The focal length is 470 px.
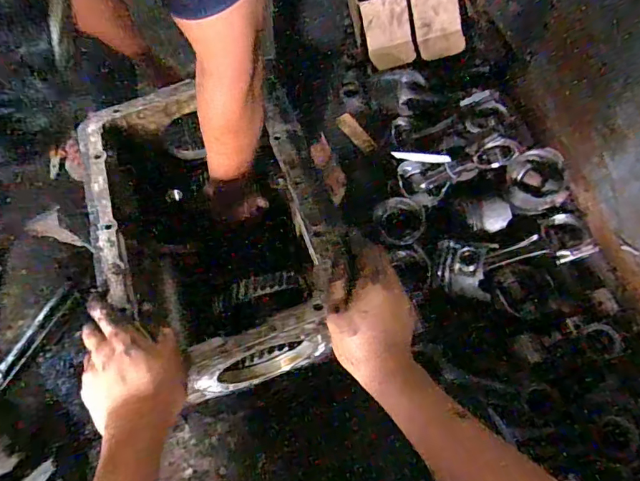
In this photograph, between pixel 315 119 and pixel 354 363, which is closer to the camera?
pixel 354 363

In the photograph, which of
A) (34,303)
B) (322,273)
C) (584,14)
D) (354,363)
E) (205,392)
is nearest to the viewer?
(354,363)

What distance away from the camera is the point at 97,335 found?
17.61 inches

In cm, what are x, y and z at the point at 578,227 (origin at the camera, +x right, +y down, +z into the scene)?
(42.0, -2.2, 75.9)

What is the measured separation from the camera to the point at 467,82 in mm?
1082

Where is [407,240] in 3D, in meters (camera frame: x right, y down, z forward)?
(0.153, -0.001, 0.814)

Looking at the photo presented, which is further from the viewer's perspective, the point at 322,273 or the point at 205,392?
the point at 205,392

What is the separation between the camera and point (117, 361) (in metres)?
0.421

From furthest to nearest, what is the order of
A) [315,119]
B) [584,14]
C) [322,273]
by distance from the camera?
[315,119] → [584,14] → [322,273]

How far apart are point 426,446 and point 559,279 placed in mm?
483

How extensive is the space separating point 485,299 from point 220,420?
1.508 feet

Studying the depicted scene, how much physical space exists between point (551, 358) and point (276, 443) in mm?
437

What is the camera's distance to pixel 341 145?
99.3 cm

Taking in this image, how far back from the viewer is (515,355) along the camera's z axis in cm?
73.3

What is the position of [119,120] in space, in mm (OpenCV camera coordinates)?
(-264, -158, 608)

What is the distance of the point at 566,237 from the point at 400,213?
273 mm

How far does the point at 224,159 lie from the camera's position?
55.9 cm

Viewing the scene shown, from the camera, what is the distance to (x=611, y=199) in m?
0.752

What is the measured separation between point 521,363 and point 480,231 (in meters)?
0.225

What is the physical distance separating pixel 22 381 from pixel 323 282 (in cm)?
59.8

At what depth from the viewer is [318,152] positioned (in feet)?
3.103

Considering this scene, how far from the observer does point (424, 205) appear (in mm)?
851

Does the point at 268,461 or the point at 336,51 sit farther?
the point at 336,51
